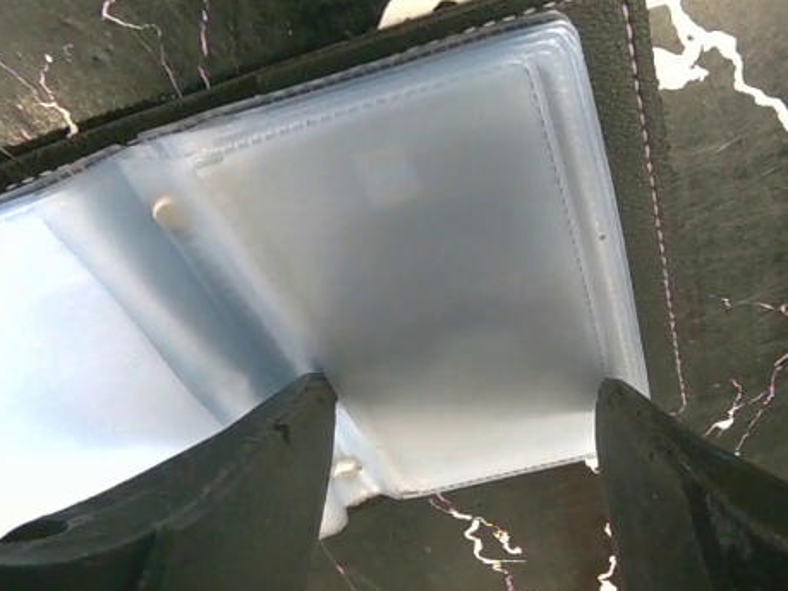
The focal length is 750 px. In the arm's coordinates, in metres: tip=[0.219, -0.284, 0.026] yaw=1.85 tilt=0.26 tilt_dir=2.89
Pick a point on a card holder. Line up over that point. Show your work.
Card holder: pixel (371, 225)
Where the gripper would land: (460, 392)
Error right in the image: about -0.015 m
Error up in the image: about 0.041 m
Image right, in the arm's axes = (cos(yaw), sin(yaw)) = (cos(1.85), sin(1.85)) = (-0.276, 0.961)
Image up, in the arm's axes = (-sin(yaw), cos(yaw)) = (-0.961, -0.276)
Move = error right * image right + error up * image up = -0.015 * (-0.276, 0.961) + 0.041 * (-0.961, -0.276) = (-0.035, -0.026) m
New position = tip + move = (0.219, -0.284) + (-0.035, -0.026) = (0.184, -0.310) m
Distance to move = sqrt((-0.035)^2 + (-0.026)^2) = 0.044 m
Lined up before moving (within 0.02 m)? 0.044 >= 0.02, so no
